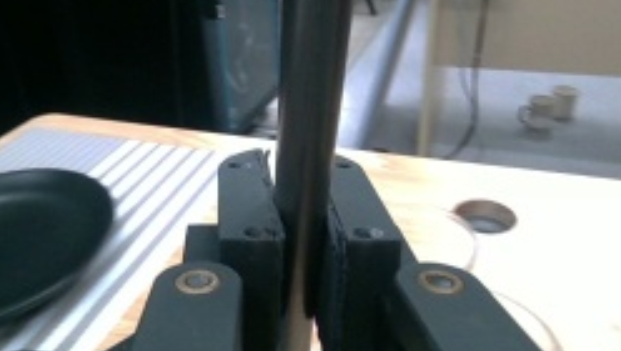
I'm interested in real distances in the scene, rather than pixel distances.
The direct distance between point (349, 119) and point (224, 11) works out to 0.69m.
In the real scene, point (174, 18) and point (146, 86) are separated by 0.24m, point to point.
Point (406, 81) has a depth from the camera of 2.43m.
